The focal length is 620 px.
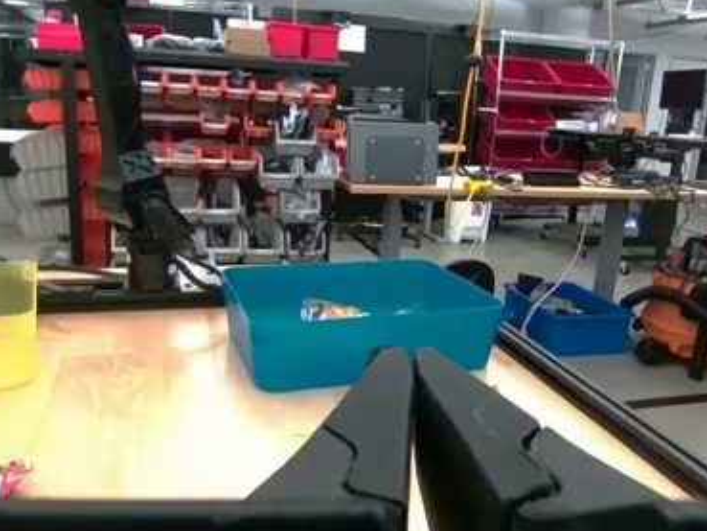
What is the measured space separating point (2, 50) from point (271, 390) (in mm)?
4838

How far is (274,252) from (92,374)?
1778mm

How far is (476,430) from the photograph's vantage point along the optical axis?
0.241 ft

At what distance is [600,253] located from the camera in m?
3.145

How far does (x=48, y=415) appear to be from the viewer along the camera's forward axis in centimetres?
49.1

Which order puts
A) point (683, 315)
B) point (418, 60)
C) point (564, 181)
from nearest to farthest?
point (683, 315)
point (564, 181)
point (418, 60)

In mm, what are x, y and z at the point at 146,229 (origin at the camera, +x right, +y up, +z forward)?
(-238, 42, 709)

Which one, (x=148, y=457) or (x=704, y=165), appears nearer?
(x=148, y=457)

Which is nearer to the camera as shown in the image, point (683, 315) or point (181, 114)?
point (181, 114)

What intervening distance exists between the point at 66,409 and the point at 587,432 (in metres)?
0.426

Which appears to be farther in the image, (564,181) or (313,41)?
(564,181)

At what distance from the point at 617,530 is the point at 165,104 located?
234.5cm

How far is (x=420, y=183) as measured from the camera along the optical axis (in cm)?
237.4

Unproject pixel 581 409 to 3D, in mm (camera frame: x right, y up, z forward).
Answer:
(199, -125, 540)

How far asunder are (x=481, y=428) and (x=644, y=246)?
13.420ft

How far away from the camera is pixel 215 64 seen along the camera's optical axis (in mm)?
2178

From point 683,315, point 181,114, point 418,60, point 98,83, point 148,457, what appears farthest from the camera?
point 418,60

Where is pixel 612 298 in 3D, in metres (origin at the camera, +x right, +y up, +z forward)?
(1.324, -0.166, 3.174)

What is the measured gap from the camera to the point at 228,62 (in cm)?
217.7

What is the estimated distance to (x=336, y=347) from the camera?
55.2 centimetres

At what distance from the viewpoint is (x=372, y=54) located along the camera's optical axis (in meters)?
4.138

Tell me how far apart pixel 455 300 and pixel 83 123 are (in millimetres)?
2279

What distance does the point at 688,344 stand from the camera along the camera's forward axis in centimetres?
248.7
